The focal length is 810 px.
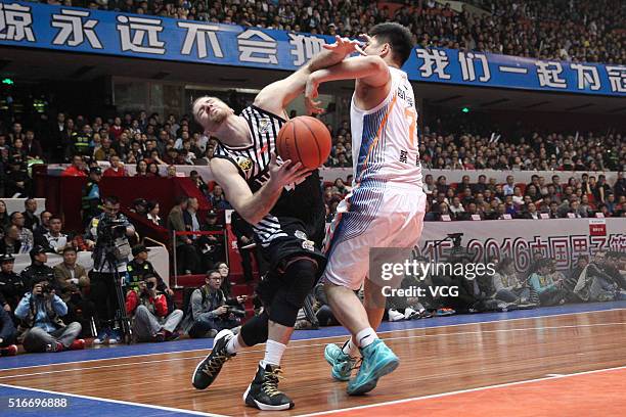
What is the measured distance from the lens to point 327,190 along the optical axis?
16.6 metres

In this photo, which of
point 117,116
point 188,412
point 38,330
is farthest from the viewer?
point 117,116

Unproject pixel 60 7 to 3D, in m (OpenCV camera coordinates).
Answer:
(-5.77, -4.60, 18.56)

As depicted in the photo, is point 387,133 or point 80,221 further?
point 80,221

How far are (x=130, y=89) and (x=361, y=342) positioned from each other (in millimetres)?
21005

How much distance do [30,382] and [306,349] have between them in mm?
3061

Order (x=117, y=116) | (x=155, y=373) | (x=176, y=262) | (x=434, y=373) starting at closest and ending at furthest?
(x=434, y=373), (x=155, y=373), (x=176, y=262), (x=117, y=116)

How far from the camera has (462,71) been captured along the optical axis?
25219 mm

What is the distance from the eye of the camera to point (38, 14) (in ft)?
60.2

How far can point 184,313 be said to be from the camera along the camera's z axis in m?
12.0

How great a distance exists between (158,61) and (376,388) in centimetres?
1747

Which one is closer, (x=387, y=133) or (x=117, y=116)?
(x=387, y=133)

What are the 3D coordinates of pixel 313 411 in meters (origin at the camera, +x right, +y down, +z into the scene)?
(0.00, 1.09, 4.34)

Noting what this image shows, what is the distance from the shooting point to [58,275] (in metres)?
11.8

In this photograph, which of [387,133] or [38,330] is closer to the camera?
[387,133]

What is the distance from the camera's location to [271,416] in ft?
14.0

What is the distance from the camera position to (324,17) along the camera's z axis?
79.1 ft

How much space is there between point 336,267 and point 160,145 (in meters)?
14.0

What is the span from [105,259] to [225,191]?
7.64 m

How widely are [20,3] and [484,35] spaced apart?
15582 millimetres

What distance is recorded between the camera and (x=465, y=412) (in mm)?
4023

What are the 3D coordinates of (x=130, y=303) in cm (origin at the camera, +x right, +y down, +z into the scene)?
(-259, 134, 1149)

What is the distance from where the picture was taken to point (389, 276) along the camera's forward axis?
578 cm
